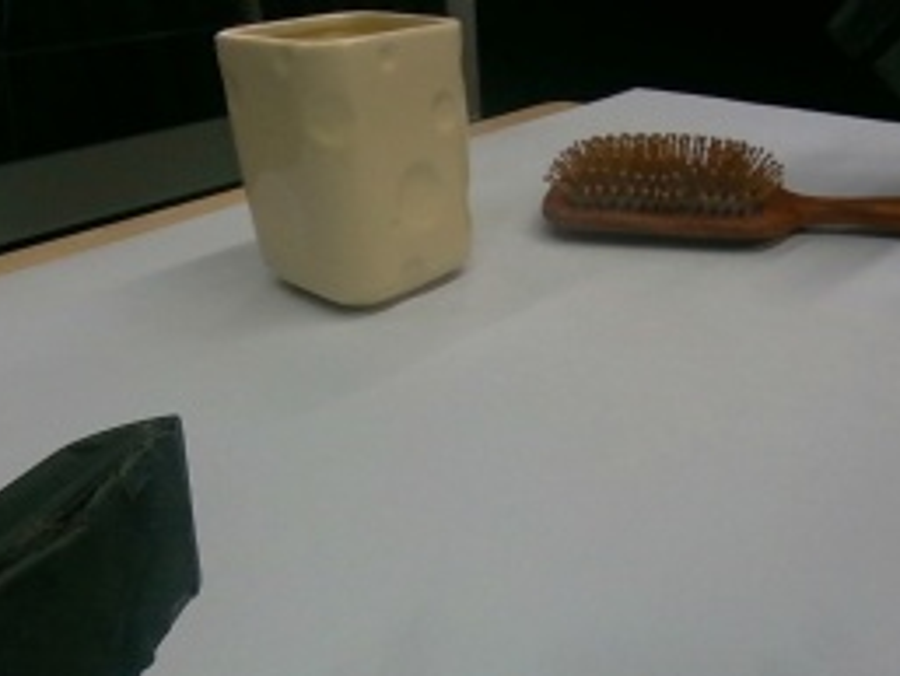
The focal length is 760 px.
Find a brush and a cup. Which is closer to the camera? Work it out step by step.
Brush: pixel (684, 187), depth ≈ 37.2 cm
Cup: pixel (351, 148), depth ≈ 29.7 cm
Comparison: 29.7 < 37.2
Closer to the camera: cup
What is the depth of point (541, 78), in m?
1.48
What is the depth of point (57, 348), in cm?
32.6
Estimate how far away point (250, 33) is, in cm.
30.7
